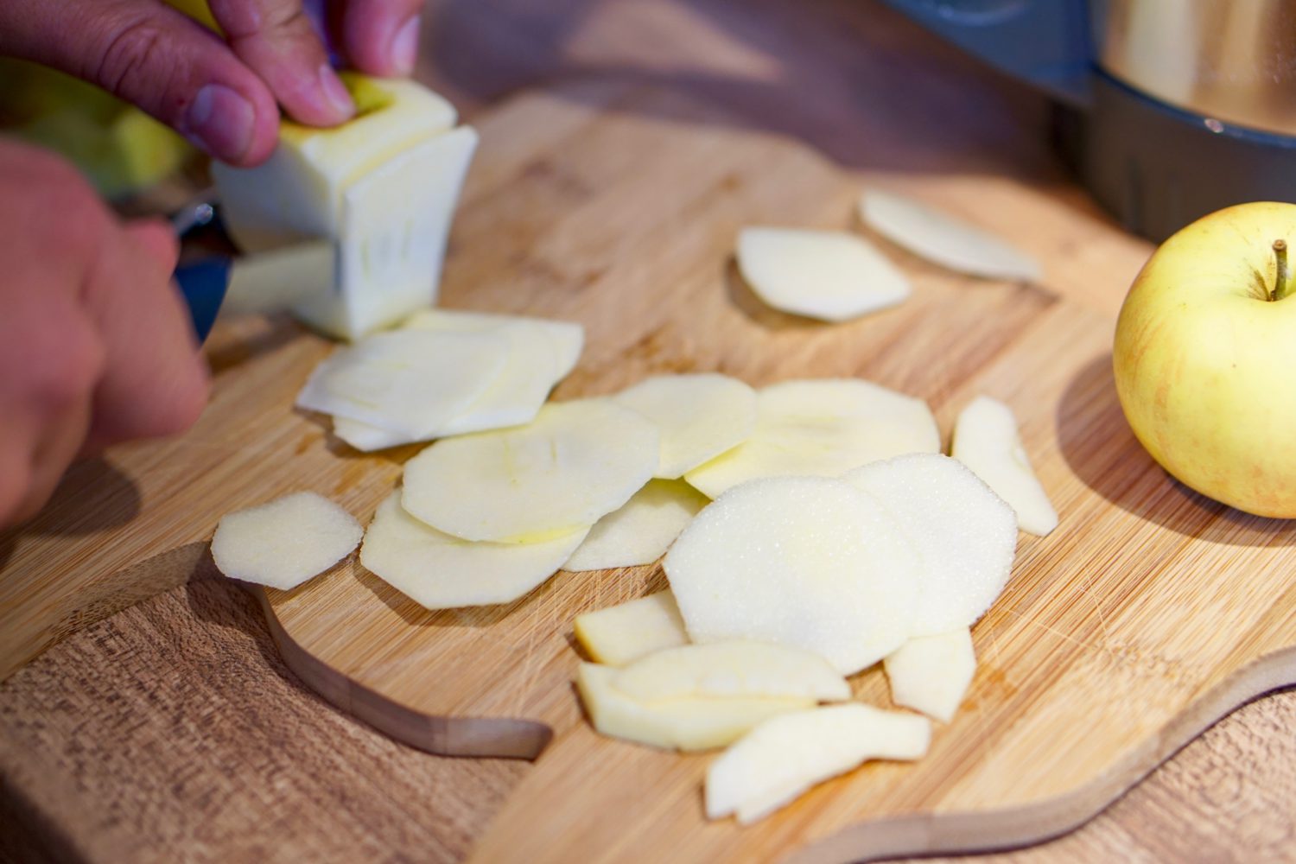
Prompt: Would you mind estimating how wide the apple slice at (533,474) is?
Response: Approx. 5 cm

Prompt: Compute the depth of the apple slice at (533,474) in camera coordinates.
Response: Approx. 39 cm

